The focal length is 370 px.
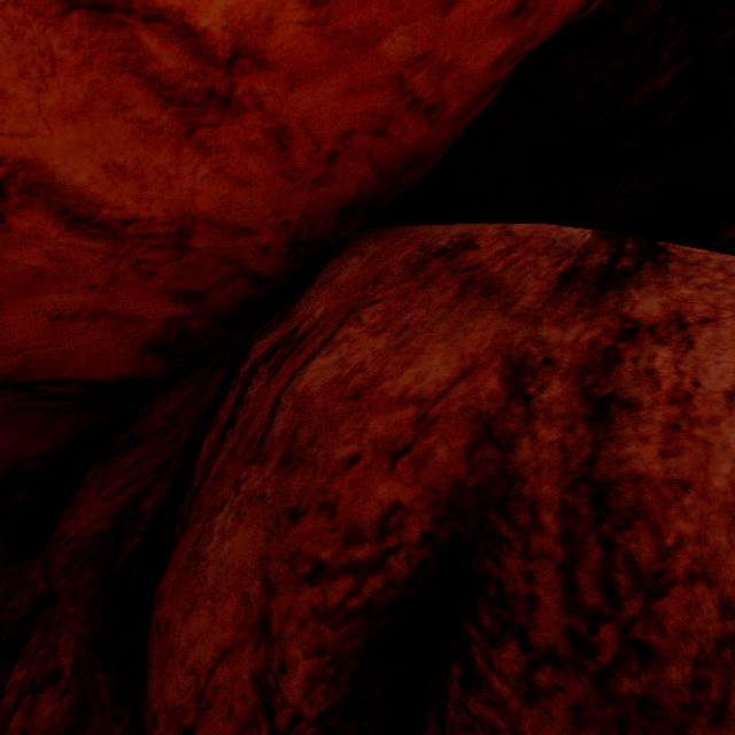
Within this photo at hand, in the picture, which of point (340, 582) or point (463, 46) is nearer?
point (340, 582)

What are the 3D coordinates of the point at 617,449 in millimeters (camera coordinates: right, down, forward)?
(1026, 337, 1510)

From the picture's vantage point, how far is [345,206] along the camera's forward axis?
3.69 m

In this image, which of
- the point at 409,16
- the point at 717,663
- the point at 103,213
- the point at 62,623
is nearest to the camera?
the point at 717,663

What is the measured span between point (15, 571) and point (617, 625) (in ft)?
41.2

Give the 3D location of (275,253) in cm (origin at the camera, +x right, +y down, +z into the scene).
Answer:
(-91, -112, 360)

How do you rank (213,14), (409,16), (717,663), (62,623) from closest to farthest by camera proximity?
(717,663) < (213,14) < (409,16) < (62,623)

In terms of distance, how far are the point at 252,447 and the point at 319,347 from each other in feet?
2.72

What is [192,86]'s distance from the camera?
2.34m

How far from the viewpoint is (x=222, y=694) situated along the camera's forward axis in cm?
169

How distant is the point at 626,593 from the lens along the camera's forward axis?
1244 millimetres

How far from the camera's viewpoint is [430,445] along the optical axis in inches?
71.3

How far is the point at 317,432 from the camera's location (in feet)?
7.02

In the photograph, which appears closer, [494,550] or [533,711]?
[533,711]

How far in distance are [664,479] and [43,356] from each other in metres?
4.62

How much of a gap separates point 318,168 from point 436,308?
175 centimetres

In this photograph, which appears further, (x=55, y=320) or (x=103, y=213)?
(x=55, y=320)

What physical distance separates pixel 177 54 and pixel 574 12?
10.4 ft

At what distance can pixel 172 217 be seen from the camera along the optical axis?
9.52 ft

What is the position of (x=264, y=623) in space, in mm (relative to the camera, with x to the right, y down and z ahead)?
(-474, 1179, 1695)

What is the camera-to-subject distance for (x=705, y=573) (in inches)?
49.9

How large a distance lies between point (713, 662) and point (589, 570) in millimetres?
439

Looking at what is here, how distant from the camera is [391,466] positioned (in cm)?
182
